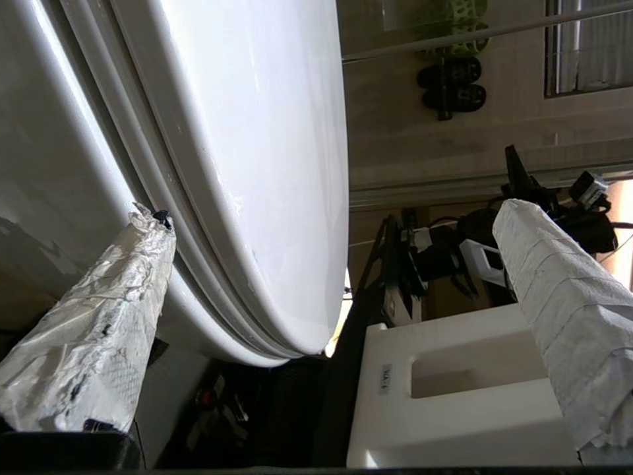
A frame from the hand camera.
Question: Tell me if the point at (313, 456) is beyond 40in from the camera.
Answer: No

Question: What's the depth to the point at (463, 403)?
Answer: Approximately 15.5in

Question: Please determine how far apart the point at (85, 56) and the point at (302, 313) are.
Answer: Approximately 7.9in

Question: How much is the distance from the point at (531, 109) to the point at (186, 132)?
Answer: Approximately 74.0in

